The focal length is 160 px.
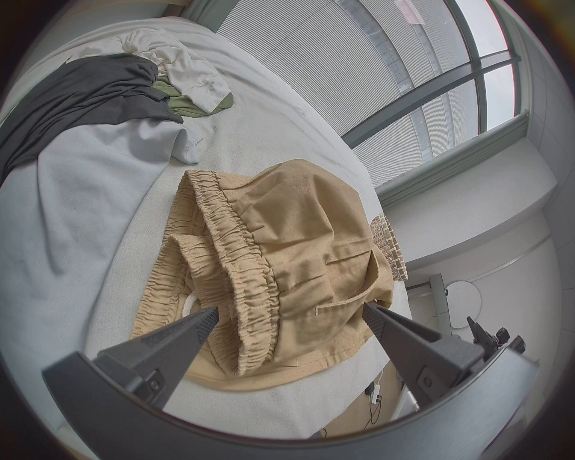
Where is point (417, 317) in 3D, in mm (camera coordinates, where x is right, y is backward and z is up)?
(1912, -1646, -1279)

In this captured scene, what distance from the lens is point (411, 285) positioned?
6.010ft

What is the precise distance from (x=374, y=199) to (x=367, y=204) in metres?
0.332

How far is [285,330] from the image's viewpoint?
4.07 inches

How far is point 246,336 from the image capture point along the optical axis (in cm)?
8.5

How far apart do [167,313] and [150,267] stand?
1.89 inches

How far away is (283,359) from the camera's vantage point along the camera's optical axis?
102 millimetres

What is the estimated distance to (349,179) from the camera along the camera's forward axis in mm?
665

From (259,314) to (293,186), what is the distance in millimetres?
102

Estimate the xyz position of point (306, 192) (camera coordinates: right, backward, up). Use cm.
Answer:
(1.7, -12.9, 3.2)

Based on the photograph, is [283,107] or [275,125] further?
[283,107]

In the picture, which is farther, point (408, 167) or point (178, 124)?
point (408, 167)

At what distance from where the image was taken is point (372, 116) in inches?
41.72

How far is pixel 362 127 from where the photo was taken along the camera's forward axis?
1137 mm

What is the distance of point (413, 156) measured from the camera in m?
1.248

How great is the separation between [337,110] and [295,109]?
79.0cm

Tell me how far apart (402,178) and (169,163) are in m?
1.967

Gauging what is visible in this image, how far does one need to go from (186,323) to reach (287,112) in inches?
24.40

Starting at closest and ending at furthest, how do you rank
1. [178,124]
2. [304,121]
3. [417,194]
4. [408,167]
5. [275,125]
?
[178,124] < [275,125] < [304,121] < [408,167] < [417,194]

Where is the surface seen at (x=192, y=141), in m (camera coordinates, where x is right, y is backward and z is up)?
(-0.125, -0.169, 0.117)

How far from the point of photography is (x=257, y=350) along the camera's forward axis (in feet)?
0.293

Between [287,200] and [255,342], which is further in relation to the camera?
[287,200]

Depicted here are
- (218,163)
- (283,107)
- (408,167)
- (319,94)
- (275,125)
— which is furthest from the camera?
(408,167)
